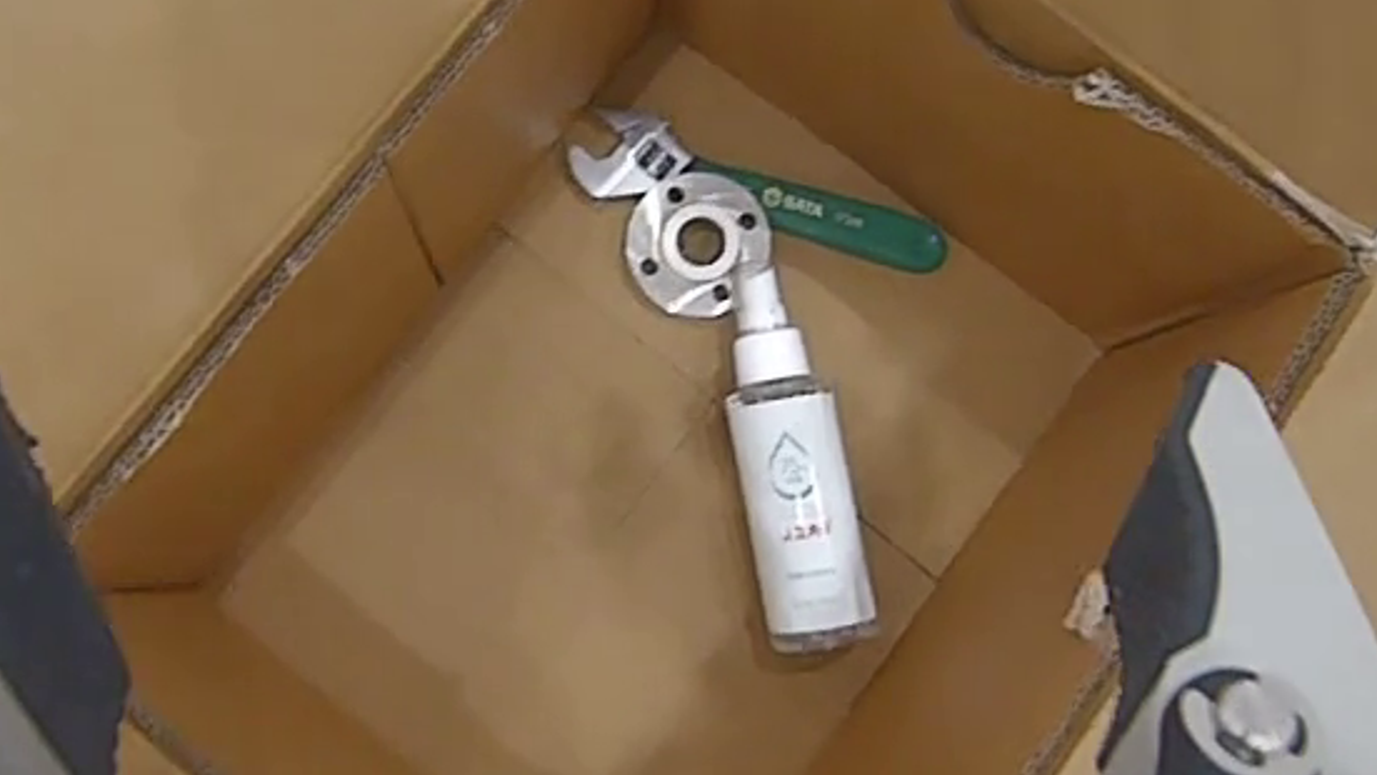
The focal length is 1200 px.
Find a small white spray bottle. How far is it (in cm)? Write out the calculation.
Location: (783, 418)
Edges: (753, 269), (827, 652)
Span in the image = sqrt((827 - 753)^2 + (652 - 269)^2) = 390 px
Real span: about 13.7 cm
Depth = focal length * real span / span in the image = 1200 * 13.7 / 390 = 42.2 cm
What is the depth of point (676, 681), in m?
0.44
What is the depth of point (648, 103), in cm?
48.5
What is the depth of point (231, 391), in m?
0.33
